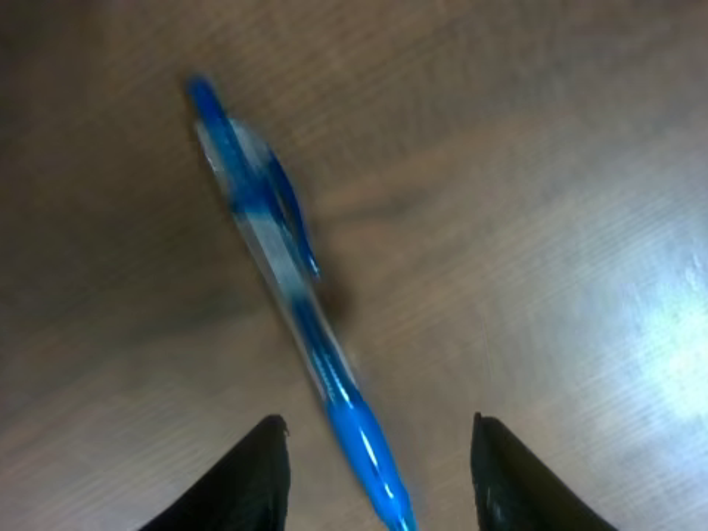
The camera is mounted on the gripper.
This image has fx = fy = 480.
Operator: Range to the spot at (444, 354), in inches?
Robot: approx. 5.5 in
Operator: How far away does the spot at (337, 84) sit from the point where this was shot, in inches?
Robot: approx. 4.9 in
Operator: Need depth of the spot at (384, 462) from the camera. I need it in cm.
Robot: approx. 14.1 cm
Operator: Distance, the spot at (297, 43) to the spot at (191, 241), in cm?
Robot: approx. 6.1 cm
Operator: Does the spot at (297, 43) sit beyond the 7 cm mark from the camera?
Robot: yes
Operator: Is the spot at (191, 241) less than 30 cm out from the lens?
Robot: yes
